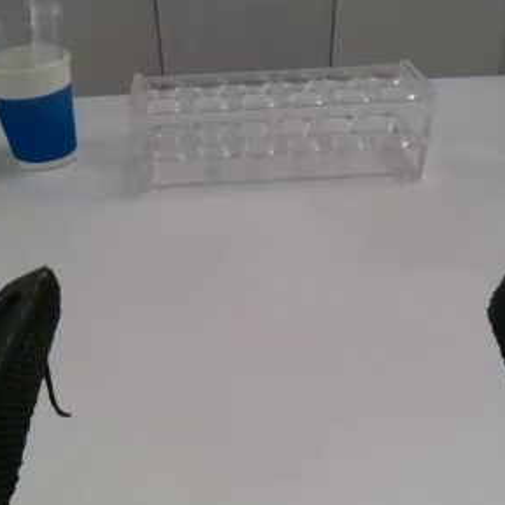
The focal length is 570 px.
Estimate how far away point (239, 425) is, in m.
0.285
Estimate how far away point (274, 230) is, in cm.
42.1
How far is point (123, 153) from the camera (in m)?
0.537
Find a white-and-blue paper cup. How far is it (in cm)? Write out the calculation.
Position in the image: (27, 81)
Opposite edges: (22, 45), (32, 168)
Apparent size = √((32 - 22)² + (168 - 45)²) = 123 px
Actual size ≈ 10.1 cm
Depth = focal length · actual size / apparent size = 570 · 10.1 / 123 = 46.8 cm
